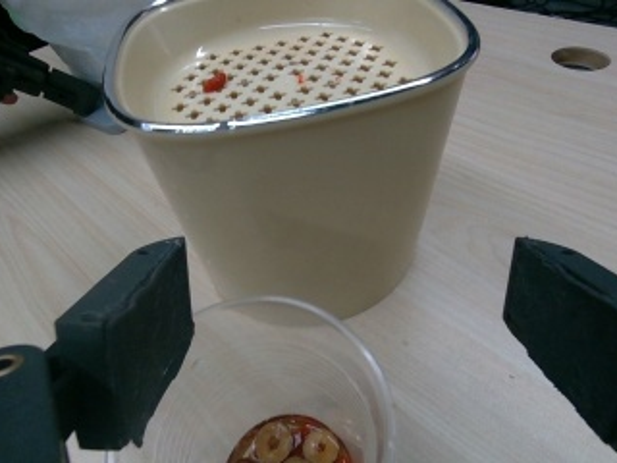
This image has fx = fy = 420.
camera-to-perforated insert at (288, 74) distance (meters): 0.201
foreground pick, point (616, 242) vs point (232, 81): point (232, 81)
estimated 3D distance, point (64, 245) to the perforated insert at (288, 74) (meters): 0.195
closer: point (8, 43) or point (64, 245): point (64, 245)
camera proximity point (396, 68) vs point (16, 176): point (396, 68)
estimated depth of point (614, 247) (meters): 0.240
